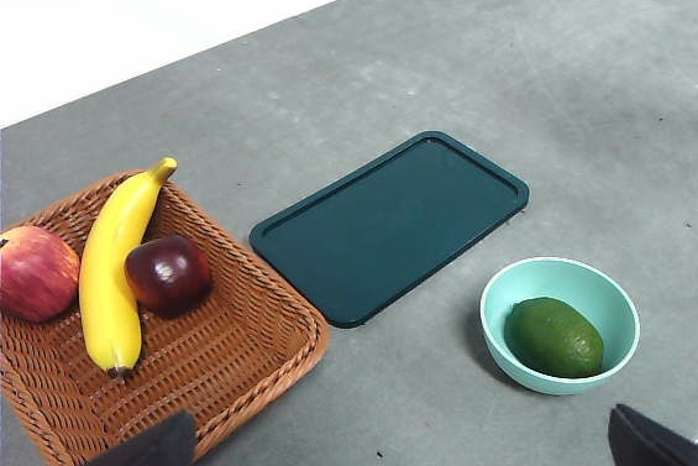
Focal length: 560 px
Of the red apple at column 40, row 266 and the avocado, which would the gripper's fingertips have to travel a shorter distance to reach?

the avocado

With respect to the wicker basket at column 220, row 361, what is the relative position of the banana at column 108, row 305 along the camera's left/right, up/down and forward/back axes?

left by 3.2 inches; up by 1.8 inches; back by 0.6 inches

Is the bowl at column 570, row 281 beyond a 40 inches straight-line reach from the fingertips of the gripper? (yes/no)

no

